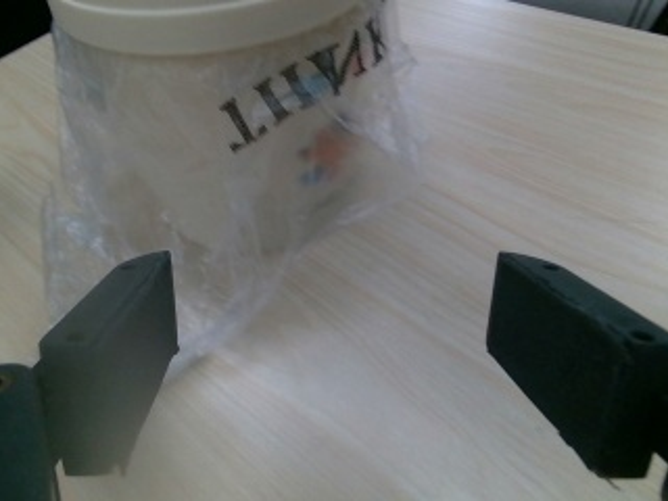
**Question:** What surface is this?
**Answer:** A light wood-grain tabletop

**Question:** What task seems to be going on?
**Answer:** A gripper seems to be reaching toward a plastic-wrapped white container on a table.

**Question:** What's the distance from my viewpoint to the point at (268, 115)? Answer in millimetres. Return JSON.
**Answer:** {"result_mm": 159}

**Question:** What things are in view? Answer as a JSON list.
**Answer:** ["white cup-like container", "clear plastic bag", "black gripper fingers", "light wooden table"]

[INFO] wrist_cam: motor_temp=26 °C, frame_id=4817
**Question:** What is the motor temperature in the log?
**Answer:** 26 °C

